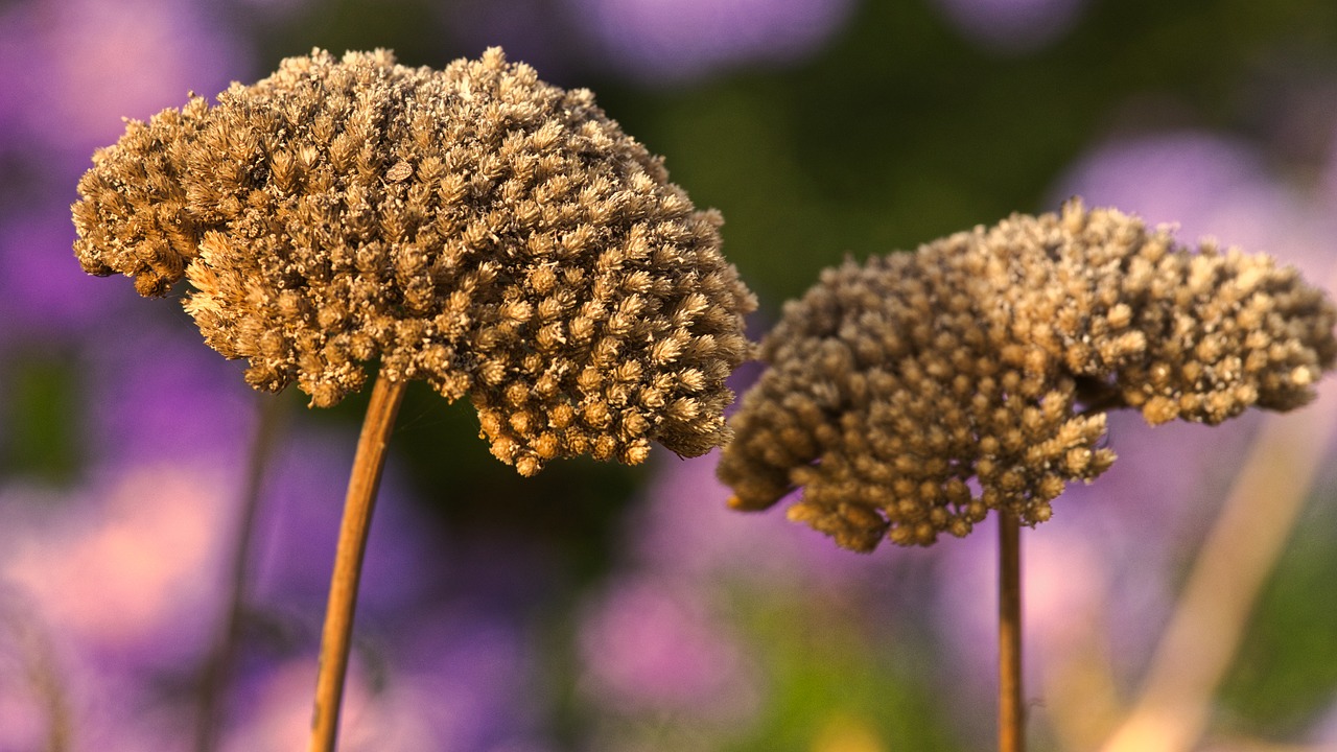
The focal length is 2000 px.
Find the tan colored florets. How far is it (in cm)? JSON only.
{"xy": [432, 252], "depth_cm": 23.4}
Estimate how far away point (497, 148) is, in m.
0.24
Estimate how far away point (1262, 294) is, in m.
0.27
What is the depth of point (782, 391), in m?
0.27
